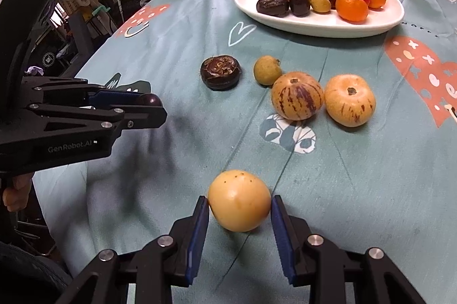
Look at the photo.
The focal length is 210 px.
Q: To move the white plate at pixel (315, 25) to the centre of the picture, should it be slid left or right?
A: left
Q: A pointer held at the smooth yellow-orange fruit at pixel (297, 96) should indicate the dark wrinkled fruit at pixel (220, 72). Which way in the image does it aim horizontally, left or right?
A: left
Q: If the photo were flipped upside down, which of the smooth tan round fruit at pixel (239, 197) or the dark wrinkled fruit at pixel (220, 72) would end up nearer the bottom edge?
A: the dark wrinkled fruit
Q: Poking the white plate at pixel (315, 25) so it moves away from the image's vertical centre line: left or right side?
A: left
